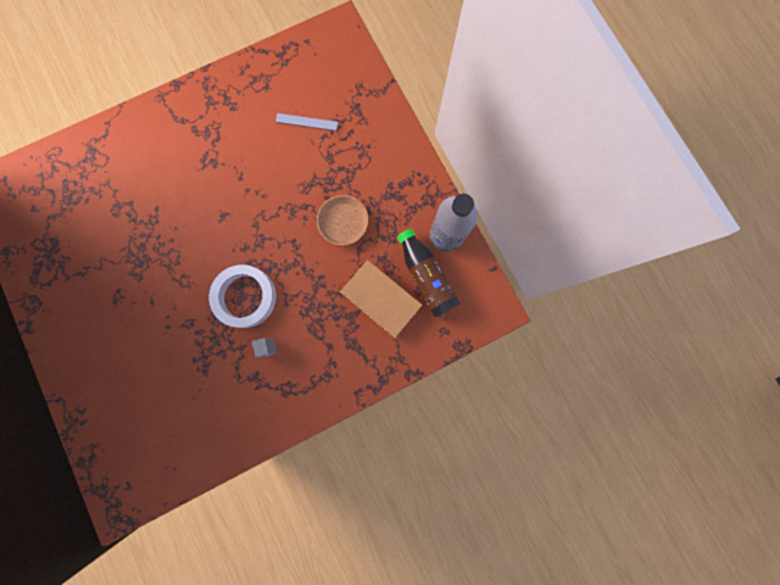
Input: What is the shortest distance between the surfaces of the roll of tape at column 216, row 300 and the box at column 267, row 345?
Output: Around 3.1cm
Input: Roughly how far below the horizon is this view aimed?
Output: Around 82°
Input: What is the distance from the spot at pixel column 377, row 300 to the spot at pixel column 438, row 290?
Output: Around 10.4cm
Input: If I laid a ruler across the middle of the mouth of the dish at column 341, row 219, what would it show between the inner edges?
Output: Around 8.7cm
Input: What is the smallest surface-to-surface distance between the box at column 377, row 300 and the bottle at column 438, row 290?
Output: Around 0.9cm
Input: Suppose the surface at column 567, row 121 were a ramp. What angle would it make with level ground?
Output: Around 90°
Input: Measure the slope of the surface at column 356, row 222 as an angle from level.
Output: Around 3°
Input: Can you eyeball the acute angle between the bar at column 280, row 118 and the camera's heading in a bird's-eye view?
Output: Around 83°
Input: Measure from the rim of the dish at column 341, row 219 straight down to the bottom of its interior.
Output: Around 1.5cm
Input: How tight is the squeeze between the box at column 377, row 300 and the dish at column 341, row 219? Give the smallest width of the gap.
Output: Around 4.1cm
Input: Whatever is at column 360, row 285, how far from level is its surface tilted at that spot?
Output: Around 0°
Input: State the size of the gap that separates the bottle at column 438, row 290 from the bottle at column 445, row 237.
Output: Around 1.5cm
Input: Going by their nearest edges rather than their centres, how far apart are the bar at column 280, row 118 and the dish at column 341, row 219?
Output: Around 13.4cm
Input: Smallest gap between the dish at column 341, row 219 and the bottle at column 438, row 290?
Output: Around 5.7cm
